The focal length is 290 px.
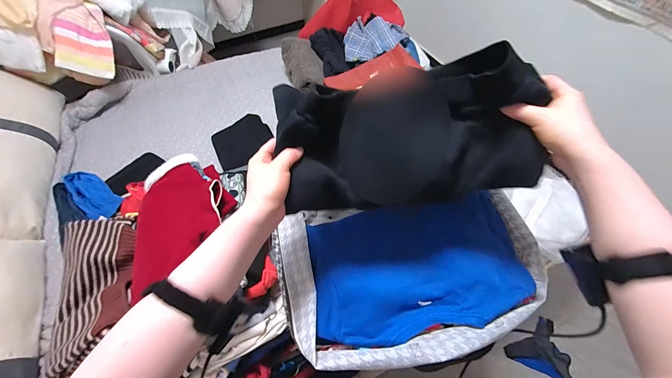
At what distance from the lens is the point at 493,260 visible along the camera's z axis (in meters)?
0.514

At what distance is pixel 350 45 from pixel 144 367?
58.27 inches

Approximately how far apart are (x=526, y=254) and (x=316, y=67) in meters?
1.244

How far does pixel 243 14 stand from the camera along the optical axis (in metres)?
1.909

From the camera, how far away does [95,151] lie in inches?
54.67

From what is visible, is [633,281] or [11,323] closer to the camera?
[633,281]

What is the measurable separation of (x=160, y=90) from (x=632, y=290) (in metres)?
1.942

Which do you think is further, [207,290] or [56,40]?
[56,40]

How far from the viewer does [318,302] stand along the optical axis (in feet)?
1.630

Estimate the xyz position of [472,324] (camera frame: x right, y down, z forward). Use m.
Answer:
(0.223, 0.221, 0.466)

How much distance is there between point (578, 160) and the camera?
1.061 ft

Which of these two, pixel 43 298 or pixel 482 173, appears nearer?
pixel 482 173

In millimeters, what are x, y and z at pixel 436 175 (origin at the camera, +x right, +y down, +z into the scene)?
(157, -21, 445)

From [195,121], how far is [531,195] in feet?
5.048

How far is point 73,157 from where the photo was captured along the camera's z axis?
1.342 meters

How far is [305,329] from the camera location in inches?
18.07

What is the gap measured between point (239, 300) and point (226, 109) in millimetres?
1372

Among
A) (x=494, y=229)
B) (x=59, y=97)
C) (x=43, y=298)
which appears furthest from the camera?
(x=59, y=97)

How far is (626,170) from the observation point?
0.970ft

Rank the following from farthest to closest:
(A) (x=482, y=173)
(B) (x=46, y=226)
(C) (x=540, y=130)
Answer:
(B) (x=46, y=226), (A) (x=482, y=173), (C) (x=540, y=130)

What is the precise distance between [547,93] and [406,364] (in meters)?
0.426

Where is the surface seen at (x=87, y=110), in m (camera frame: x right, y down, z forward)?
(-1.236, -0.390, 1.417)

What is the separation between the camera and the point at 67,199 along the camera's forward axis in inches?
40.90
